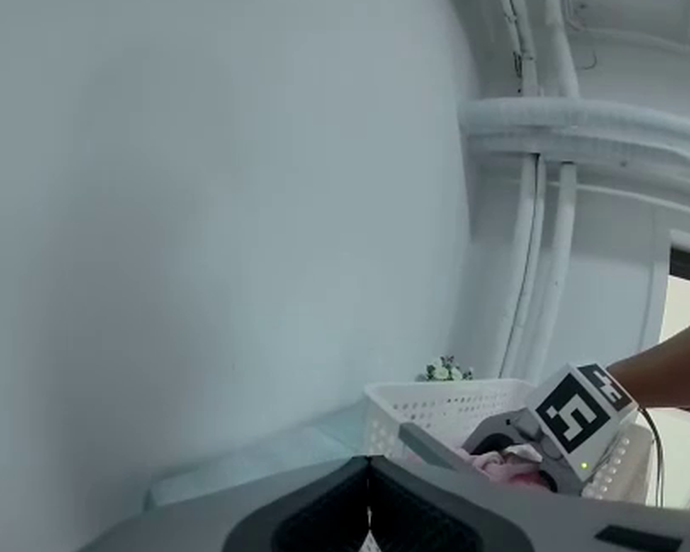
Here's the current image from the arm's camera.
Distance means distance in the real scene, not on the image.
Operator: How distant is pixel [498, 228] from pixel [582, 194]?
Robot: Approx. 56.3 cm
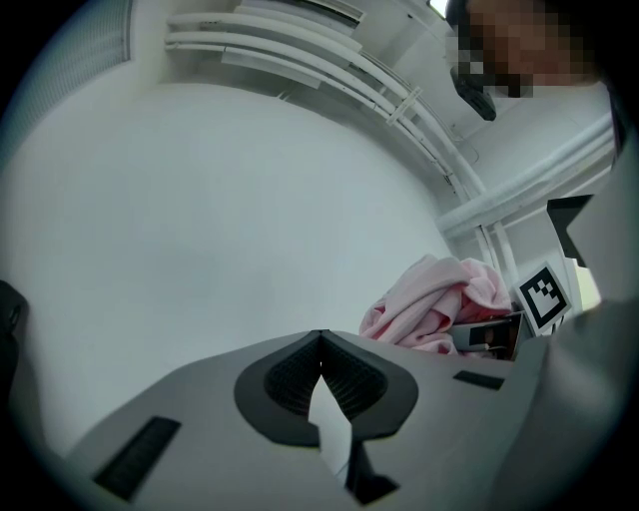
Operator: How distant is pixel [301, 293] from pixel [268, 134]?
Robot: Approx. 80.8 cm
